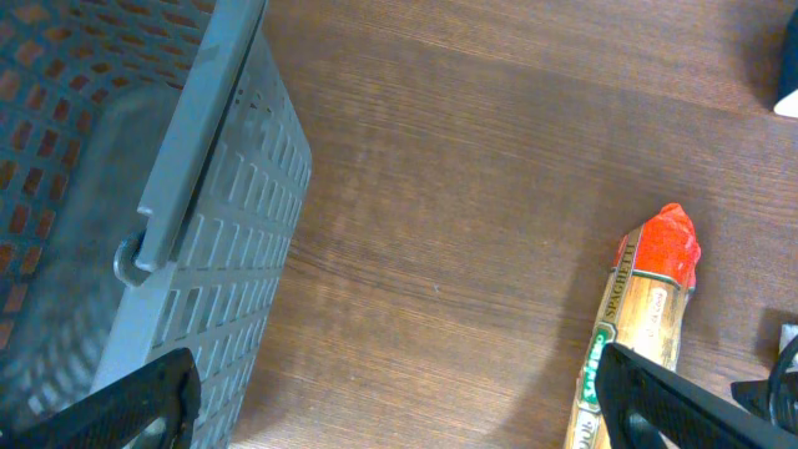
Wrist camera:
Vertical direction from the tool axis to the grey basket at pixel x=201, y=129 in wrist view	up
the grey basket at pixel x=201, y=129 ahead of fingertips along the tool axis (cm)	7.3
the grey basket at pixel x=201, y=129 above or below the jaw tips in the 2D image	above
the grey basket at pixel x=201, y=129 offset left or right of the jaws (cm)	left: 7.1
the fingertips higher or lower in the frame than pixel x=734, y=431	higher
